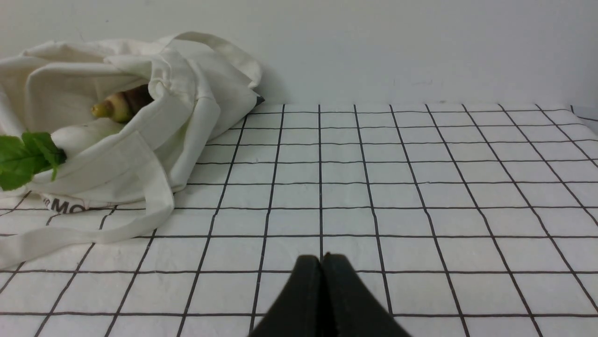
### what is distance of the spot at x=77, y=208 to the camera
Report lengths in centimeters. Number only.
37.9

